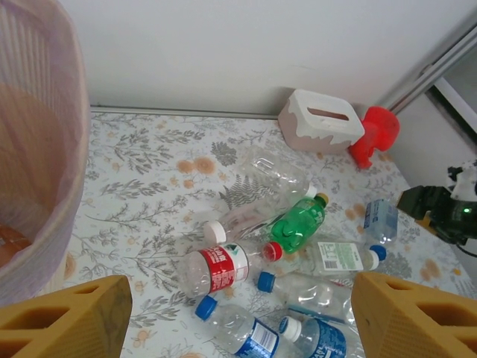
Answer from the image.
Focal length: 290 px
Prompt: If the blue cap near [207, 305] were in the middle of the frame, which direction, right or left, would the camera turn to put the green bottle near [299, 224] there instead?
Response: Right.

Prompt: Were the photo printed and hung upside down on a wall, which of the blue cap near [207, 305] or the green bottle near [299, 224] would be seen nearer the ceiling?
Response: The blue cap.

Prompt: When the green bottle near [299, 224] is pulled away from the blue cap near [207, 305], which side of the green bottle near [299, 224] goes first, right or left?
Response: Right.

